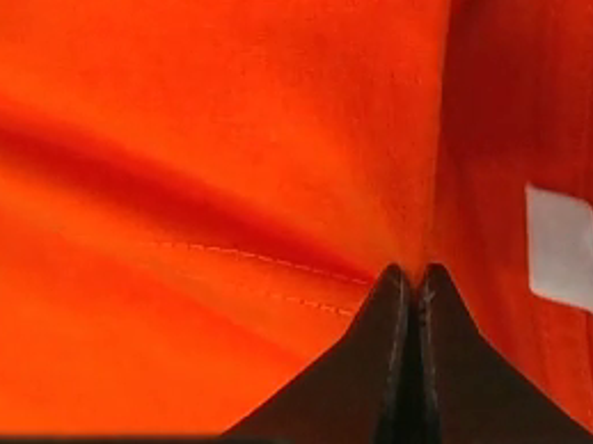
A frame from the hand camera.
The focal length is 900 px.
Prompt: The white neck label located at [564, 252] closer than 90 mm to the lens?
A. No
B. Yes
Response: A. No

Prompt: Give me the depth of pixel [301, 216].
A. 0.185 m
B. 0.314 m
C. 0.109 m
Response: A. 0.185 m

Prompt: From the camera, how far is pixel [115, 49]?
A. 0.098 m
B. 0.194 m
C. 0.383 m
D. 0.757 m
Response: B. 0.194 m

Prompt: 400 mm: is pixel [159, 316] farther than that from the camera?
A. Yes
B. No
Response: B. No

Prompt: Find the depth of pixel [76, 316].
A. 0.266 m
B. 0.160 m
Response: A. 0.266 m

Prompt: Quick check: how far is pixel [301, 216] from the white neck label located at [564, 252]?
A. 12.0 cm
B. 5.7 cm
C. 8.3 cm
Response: B. 5.7 cm

